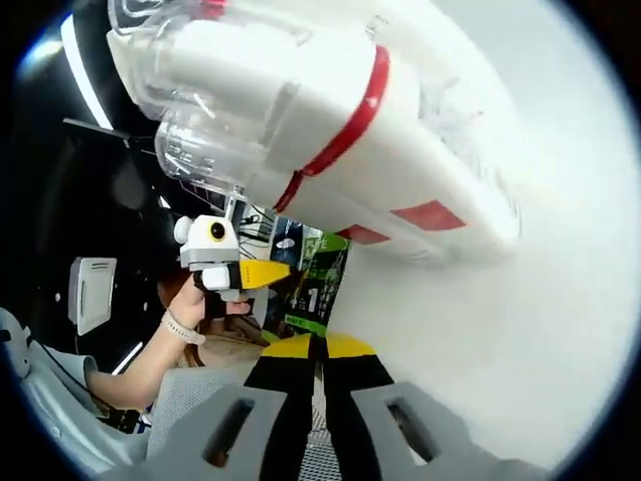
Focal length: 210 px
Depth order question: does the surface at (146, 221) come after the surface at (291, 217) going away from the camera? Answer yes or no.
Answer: yes
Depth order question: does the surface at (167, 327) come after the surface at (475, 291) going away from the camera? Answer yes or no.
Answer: yes
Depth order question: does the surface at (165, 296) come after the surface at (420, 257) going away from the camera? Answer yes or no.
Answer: yes
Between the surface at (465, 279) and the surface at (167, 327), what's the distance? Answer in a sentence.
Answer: The direct distance between the surface at (465, 279) and the surface at (167, 327) works out to 33.9cm.
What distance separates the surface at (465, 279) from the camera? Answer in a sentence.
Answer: The distance from the camera to the surface at (465, 279) comes out to 7.4cm.
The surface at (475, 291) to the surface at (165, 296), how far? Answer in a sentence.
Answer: The estimated distance from the surface at (165, 296) to the surface at (475, 291) is 68.4cm.
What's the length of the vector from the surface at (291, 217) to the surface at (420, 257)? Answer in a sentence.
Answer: The estimated distance from the surface at (420, 257) to the surface at (291, 217) is 5.5cm.
